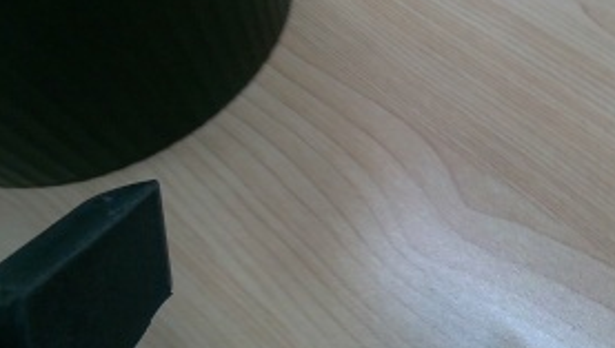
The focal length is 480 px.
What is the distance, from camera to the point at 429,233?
6.48 inches

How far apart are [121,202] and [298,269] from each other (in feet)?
0.32

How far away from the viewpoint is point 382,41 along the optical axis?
0.21 meters

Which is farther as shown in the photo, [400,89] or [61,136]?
[400,89]

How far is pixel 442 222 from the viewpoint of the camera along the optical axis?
166mm

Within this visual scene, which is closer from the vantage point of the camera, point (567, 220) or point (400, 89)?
point (567, 220)

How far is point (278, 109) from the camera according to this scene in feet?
0.66

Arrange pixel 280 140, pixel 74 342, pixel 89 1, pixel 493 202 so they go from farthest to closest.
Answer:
1. pixel 280 140
2. pixel 493 202
3. pixel 89 1
4. pixel 74 342

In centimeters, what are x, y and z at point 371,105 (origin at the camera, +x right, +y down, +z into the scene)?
(2.6, -2.8, 19.4)

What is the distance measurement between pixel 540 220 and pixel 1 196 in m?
0.20

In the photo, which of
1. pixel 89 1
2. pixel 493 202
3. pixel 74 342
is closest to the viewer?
pixel 74 342

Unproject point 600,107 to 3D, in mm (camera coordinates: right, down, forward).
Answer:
(113, -26, 175)

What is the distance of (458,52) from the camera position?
199mm

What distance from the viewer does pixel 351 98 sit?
0.20 meters

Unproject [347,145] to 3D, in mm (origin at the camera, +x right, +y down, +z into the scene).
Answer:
(16, -11, 187)

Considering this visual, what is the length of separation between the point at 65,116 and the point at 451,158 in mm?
134

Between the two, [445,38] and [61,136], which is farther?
[445,38]

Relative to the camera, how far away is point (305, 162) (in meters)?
0.19

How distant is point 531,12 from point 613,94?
52 mm

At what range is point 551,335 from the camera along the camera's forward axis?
0.468 feet

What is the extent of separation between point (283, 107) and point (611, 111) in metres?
0.13

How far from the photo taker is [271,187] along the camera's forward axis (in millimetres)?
184

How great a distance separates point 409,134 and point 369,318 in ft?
0.23
